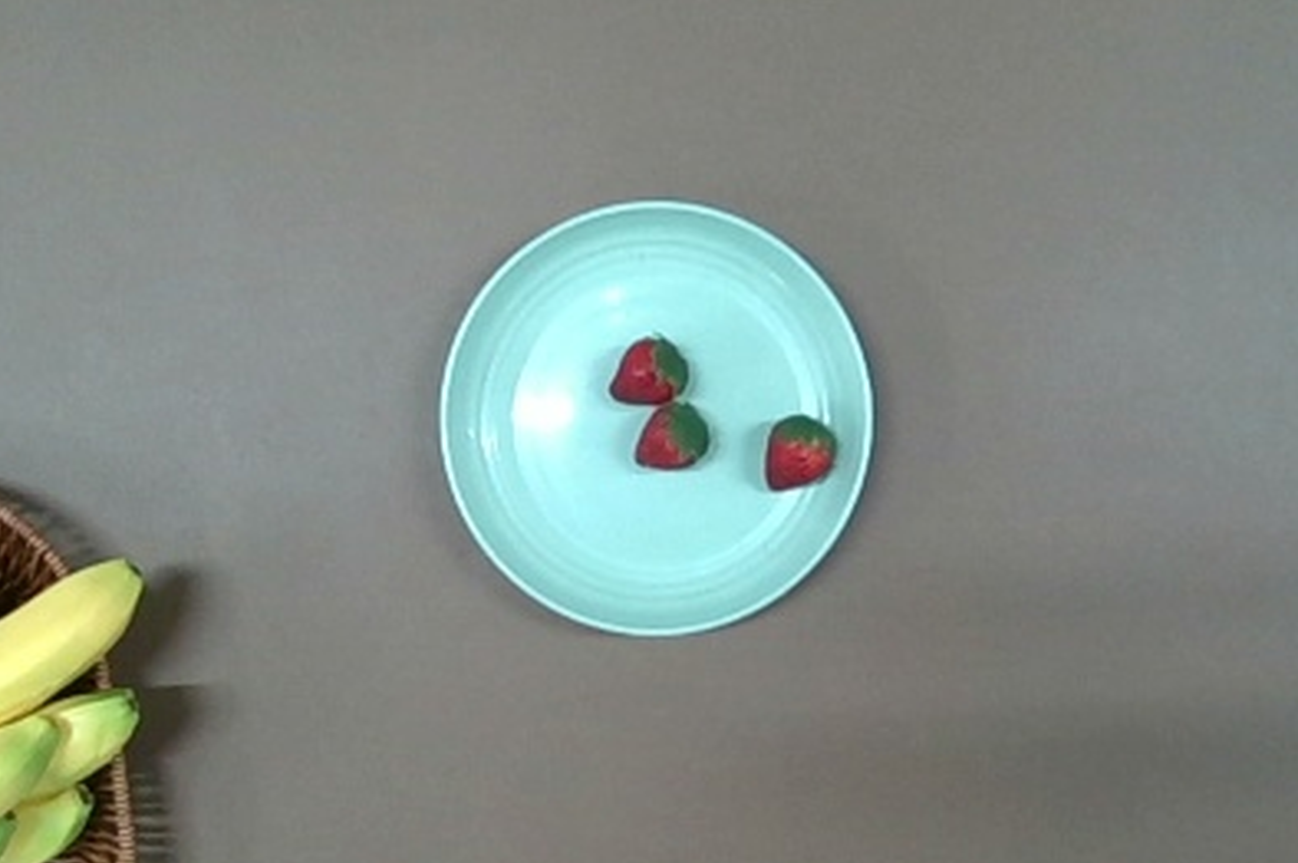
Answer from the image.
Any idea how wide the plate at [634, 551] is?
19.9 cm
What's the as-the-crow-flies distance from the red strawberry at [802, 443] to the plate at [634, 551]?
9.6 cm
